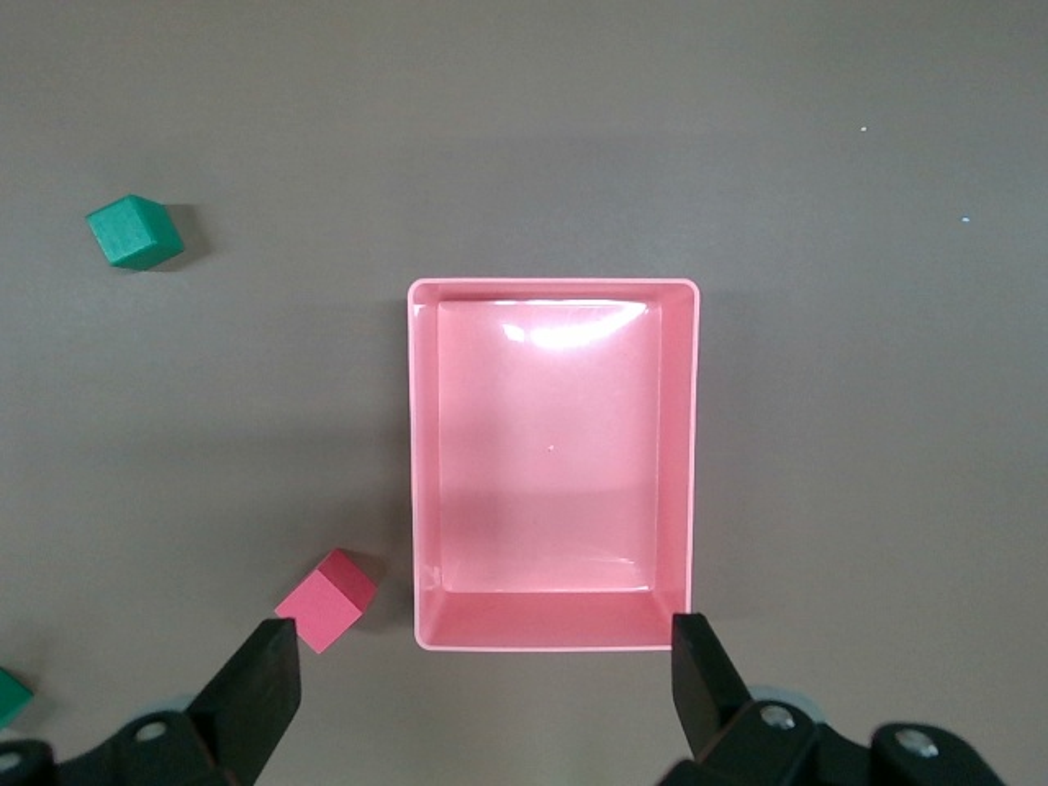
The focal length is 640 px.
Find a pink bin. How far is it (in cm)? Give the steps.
Location: (554, 383)
Edges: (413, 464), (693, 464)
Span in the image = 693 − 413 = 280 px
Actual span ≈ 24.5 cm
Distance = focal length × actual span / span in the image = 640 × 24.5 / 280 = 56.0 cm
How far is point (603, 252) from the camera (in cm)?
60.8
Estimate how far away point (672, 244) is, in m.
0.607
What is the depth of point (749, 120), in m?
0.593
